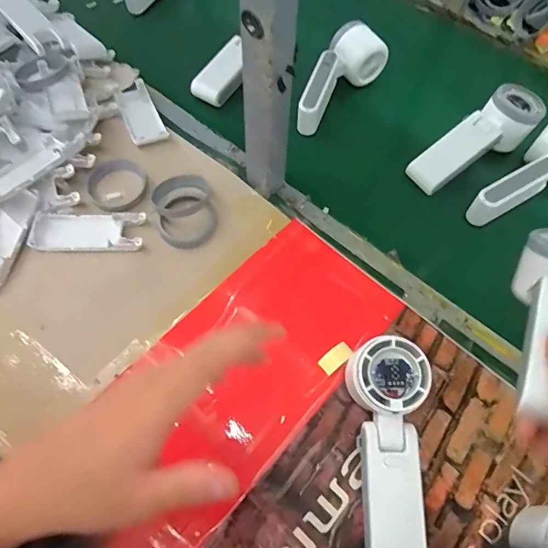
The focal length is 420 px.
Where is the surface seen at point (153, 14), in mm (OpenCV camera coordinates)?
(-182, -390, 637)

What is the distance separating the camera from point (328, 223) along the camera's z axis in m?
0.449

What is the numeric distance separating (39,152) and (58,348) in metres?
0.207

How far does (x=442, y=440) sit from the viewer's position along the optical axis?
34.8cm

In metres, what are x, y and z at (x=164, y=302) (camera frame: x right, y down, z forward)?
(-0.108, 0.028, 0.417)

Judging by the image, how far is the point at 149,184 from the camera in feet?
1.468

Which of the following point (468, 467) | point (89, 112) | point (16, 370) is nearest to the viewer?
point (468, 467)

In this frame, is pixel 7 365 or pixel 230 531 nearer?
pixel 230 531

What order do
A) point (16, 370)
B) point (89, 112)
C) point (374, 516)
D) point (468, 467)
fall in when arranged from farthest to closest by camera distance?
point (89, 112) > point (16, 370) > point (468, 467) > point (374, 516)

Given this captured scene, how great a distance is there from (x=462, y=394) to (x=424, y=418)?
0.136ft

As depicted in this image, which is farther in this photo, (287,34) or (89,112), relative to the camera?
(89,112)

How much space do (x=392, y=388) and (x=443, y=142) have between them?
29.4cm

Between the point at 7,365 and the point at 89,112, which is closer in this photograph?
the point at 7,365

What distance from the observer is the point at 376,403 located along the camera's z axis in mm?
313

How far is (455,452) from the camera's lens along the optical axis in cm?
34.5

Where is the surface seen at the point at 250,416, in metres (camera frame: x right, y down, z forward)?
(-0.020, 0.118, 0.352)

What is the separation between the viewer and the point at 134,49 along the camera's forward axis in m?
0.650

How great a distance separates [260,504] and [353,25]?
1.748ft

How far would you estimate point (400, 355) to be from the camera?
32.5 centimetres

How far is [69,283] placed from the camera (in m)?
0.405

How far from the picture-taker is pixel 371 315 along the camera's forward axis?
0.396 m

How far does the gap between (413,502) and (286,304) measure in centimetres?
18.5

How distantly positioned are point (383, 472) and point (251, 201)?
27.3 centimetres
